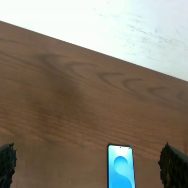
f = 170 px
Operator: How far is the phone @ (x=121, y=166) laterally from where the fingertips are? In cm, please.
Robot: right: 8.3 centimeters
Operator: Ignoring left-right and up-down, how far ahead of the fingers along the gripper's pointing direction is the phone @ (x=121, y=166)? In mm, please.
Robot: 244 millimeters
